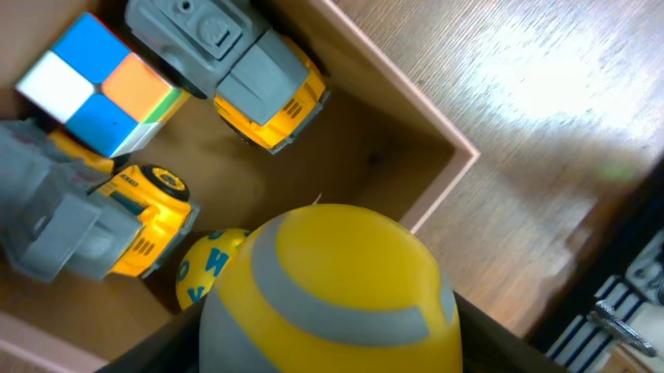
Of the two candidates, the colour cube and the yellow ball at pixel <213, 250>, the one nearest the TCP is the yellow ball.
